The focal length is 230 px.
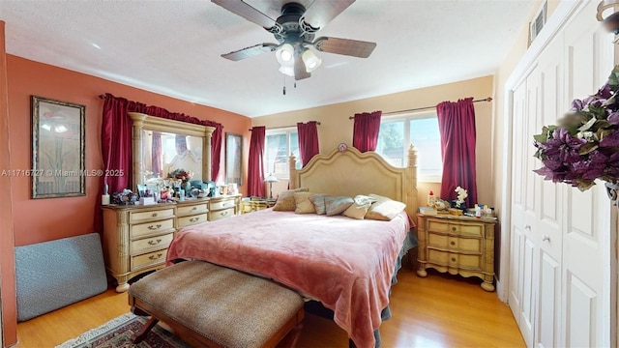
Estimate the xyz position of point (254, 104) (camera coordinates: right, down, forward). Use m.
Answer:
(-0.99, -1.25, 4.15)

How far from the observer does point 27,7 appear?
1668 mm

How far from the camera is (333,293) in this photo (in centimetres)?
150

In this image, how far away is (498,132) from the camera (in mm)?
2660

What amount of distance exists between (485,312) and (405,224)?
1074 mm

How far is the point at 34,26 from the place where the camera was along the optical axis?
6.21 feet

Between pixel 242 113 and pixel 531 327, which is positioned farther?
pixel 242 113

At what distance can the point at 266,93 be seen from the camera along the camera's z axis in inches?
139

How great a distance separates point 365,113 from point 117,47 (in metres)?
3.10

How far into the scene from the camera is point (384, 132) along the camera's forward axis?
12.1 ft

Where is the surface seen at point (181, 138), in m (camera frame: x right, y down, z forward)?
(-2.09, -0.58, 3.74)

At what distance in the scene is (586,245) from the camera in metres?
1.04

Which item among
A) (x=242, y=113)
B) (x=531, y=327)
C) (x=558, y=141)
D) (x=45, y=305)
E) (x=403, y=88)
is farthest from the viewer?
(x=242, y=113)

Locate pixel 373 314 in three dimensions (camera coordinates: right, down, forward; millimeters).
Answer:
(412, 900, 1467)

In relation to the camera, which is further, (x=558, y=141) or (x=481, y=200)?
(x=481, y=200)

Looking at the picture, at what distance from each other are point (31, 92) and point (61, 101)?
0.72ft

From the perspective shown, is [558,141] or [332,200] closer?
[558,141]

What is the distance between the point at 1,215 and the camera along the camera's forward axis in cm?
179

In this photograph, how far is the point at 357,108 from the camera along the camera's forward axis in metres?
3.80

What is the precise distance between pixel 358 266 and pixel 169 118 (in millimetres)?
3570

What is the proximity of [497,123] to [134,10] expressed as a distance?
372cm

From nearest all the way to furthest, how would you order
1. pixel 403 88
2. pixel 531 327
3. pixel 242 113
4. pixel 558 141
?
pixel 558 141 < pixel 531 327 < pixel 403 88 < pixel 242 113

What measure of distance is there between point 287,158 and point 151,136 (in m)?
2.31
